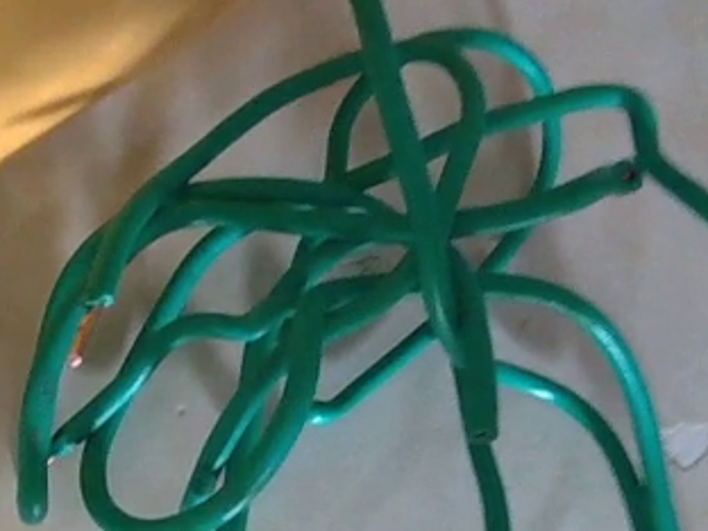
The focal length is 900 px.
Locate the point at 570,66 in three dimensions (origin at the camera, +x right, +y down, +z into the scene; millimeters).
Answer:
(32, -29, 136)

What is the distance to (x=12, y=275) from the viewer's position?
10.8cm

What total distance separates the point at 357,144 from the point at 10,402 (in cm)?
5.6

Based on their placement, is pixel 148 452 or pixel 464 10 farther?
pixel 464 10

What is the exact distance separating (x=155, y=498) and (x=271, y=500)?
0.014m

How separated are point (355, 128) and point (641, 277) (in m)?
0.046

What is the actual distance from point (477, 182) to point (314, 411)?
40mm

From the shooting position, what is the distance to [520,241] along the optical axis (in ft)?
0.410

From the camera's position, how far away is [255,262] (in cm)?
11.6

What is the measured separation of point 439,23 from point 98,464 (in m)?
0.078

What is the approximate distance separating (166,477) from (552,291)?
0.185 ft

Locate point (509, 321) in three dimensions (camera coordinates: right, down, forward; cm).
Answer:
(2.1, 0.8, 12.2)

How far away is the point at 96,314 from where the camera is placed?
0.357ft

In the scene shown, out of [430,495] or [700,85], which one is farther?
[700,85]

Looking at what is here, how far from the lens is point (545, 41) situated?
0.136 m

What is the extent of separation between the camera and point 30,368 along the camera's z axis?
100 mm

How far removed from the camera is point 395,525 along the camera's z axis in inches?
4.38

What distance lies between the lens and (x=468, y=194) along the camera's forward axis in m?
0.126

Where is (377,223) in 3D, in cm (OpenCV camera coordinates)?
(0.2, -0.4, 9.7)

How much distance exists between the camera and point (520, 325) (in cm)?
12.2

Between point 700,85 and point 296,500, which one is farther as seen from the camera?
point 700,85
